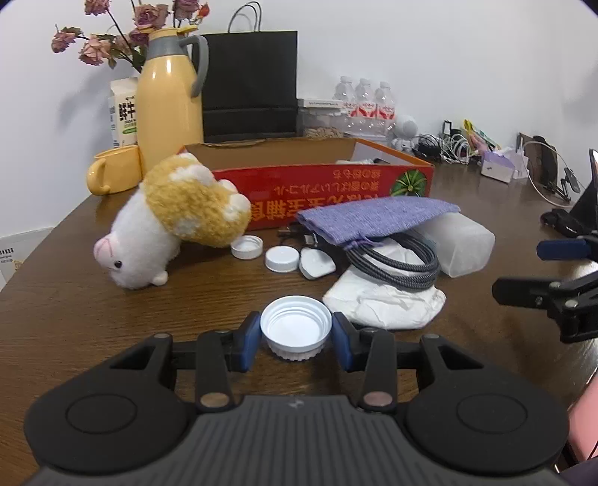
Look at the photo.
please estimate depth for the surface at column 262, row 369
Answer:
roughly 0.150 m
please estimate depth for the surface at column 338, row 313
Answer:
roughly 0.143 m
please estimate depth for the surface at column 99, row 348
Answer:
roughly 0.149 m
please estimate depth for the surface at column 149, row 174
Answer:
roughly 0.185 m
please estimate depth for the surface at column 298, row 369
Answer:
roughly 0.150 m
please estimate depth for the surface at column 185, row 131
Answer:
roughly 0.465 m
